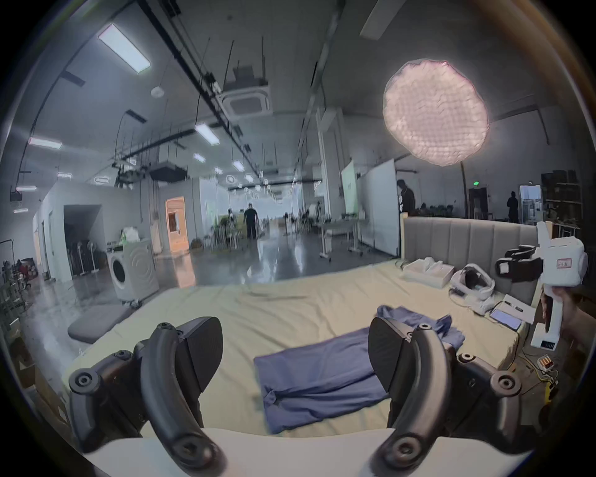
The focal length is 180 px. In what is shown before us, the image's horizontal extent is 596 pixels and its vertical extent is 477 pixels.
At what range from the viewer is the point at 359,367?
1.299ft

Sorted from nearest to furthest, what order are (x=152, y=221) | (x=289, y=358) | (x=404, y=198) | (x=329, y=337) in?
(x=289, y=358) < (x=329, y=337) < (x=404, y=198) < (x=152, y=221)

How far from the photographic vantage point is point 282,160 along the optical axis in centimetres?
772.1

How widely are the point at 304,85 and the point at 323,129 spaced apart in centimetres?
169.4

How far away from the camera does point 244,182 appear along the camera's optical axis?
750.1 centimetres

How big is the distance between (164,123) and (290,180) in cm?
587.7

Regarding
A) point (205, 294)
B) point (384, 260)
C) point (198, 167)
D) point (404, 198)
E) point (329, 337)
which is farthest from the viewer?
point (198, 167)

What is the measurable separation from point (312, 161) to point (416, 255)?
7176 mm

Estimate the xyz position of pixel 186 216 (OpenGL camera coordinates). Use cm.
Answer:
(-473.5, 96.2, -646.8)

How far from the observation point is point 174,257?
203.50 inches

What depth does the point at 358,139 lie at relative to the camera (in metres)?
6.400

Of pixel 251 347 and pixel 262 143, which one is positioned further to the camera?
pixel 262 143

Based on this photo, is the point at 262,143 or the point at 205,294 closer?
the point at 205,294

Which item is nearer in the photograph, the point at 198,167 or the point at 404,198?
the point at 404,198

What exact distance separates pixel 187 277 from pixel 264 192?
211.82 inches

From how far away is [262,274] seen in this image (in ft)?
9.996

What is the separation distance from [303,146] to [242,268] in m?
6.367

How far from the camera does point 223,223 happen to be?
260.46 inches

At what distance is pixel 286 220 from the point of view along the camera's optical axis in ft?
24.385

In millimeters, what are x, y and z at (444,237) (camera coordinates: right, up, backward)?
(934, 14, -878)

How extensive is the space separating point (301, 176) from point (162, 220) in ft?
21.680

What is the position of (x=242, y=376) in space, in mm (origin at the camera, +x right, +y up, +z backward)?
(-161, -397, -392)

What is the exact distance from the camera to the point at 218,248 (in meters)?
6.143
